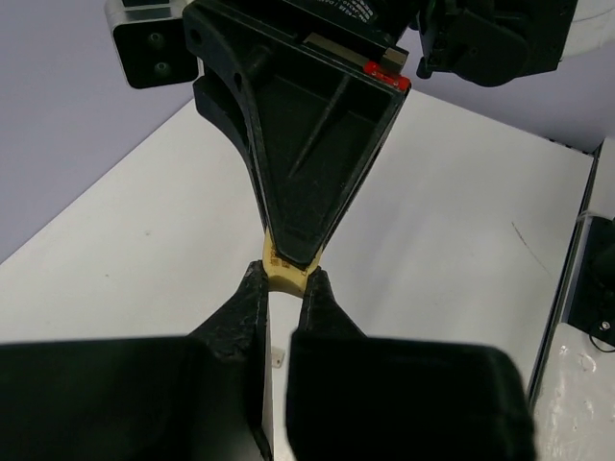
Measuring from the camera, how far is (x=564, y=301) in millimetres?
507

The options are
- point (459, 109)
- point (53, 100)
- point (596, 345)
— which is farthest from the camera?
point (459, 109)

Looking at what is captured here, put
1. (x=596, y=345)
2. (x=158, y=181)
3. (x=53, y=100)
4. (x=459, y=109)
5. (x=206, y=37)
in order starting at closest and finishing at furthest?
(x=206, y=37) < (x=596, y=345) < (x=53, y=100) < (x=158, y=181) < (x=459, y=109)

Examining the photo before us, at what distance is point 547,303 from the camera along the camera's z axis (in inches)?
20.24

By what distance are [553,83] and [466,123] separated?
15.1 cm

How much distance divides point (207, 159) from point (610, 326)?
0.638 meters

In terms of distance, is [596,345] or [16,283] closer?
[596,345]

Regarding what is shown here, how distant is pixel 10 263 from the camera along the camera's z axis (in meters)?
0.543

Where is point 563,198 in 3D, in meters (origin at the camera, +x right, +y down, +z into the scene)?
(0.417, -0.058, 0.609)

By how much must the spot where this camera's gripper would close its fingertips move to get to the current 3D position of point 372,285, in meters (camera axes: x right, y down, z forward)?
(0.096, 0.055, 0.376)

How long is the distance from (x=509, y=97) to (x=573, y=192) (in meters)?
0.215

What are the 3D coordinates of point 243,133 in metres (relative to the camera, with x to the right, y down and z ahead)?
(-0.031, -0.049, 0.184)

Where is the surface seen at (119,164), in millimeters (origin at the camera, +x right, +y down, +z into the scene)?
(-322, -119, 642)

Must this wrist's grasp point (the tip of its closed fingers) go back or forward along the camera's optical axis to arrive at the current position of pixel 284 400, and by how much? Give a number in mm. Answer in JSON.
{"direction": "back", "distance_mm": 97}

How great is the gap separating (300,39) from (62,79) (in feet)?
1.626

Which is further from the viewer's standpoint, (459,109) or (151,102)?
(459,109)

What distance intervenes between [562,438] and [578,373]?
84 mm

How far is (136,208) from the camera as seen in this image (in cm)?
59.3

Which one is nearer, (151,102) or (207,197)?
(207,197)

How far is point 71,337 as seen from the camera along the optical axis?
0.485 meters

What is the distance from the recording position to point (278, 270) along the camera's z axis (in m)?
0.132

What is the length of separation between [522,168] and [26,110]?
2.466ft

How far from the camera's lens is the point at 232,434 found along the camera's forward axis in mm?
59

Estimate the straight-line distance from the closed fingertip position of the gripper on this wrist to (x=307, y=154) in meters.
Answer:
0.048

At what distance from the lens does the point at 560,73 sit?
628 mm

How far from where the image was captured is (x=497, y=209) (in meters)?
0.595

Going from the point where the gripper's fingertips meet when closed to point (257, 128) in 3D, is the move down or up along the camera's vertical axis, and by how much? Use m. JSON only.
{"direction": "up", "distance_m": 0.058}
